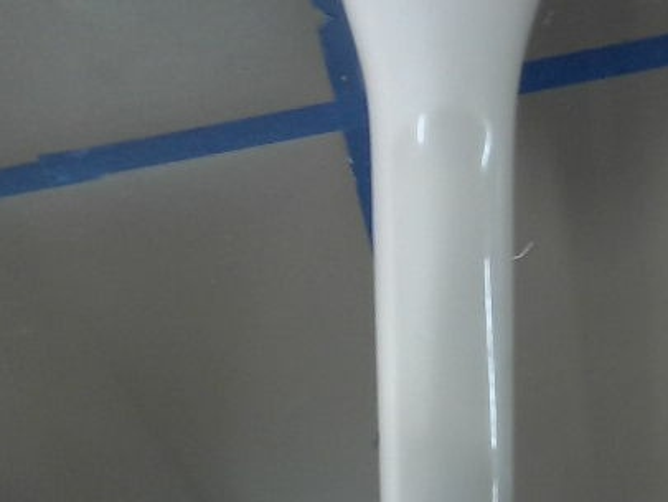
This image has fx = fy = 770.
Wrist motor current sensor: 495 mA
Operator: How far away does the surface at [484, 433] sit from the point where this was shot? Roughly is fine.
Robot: 0.12 metres
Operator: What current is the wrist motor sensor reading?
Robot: 495 mA
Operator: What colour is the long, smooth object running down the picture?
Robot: The long, smooth object is white.
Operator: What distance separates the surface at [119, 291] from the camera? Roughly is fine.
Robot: 0.28 metres
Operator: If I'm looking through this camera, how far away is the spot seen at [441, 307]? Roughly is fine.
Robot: 0.12 metres
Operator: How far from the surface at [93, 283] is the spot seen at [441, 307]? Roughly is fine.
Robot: 0.19 metres
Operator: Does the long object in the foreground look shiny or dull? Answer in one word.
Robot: Shiny
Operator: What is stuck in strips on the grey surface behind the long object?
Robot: Blue tape
